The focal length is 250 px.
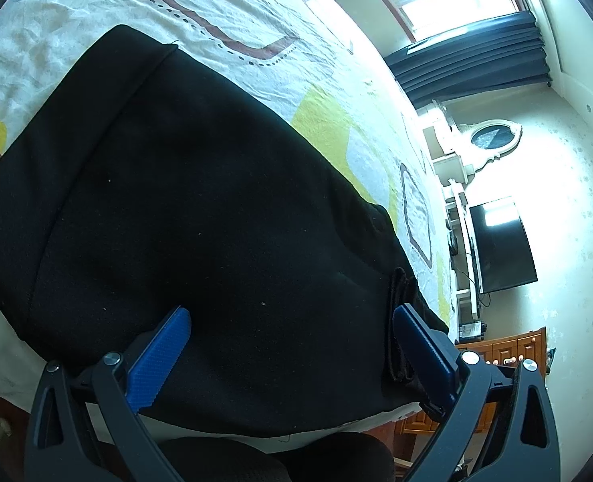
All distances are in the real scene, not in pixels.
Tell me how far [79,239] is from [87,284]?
0.051 feet

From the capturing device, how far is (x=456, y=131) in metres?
2.281

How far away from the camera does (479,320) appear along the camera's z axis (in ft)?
4.518

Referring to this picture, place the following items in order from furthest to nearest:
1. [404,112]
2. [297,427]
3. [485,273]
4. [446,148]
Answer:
[446,148] > [485,273] > [404,112] > [297,427]

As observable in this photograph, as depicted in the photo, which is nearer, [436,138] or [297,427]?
[297,427]

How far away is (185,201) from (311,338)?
0.106m

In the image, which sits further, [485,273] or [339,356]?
[485,273]

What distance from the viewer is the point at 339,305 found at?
17.1 centimetres

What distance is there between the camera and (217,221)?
108 millimetres

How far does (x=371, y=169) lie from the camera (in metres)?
0.326

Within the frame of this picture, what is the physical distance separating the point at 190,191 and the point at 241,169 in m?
0.033

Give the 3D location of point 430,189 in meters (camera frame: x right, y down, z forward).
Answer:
(0.469, -0.178, 0.764)

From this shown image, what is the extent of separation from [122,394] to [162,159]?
0.291ft

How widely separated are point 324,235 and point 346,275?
39 millimetres

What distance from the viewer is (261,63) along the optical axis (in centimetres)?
19.1

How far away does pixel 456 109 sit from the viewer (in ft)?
7.914

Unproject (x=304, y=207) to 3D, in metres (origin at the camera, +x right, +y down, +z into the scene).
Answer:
(0.005, -0.021, 0.157)

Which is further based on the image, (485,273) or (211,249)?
(485,273)

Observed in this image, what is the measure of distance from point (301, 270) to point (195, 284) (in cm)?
6.7

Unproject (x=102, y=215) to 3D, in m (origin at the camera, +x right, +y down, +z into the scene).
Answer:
(-0.070, -0.009, 0.069)

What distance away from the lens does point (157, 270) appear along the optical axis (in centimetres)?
8.6

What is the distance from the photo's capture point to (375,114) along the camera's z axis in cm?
43.6

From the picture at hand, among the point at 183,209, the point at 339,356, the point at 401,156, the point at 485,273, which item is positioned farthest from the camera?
the point at 485,273
